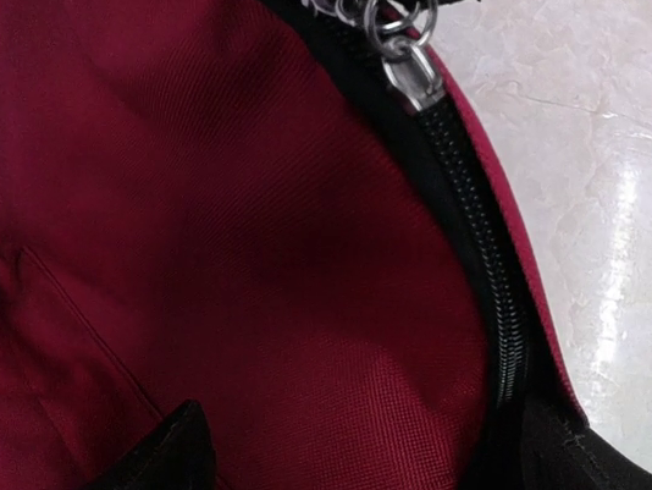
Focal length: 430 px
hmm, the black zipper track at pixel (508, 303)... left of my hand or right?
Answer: right
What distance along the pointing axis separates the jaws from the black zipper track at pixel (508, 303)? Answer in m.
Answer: 0.006 m
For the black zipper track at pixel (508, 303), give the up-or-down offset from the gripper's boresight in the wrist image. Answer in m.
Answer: 0.031 m up
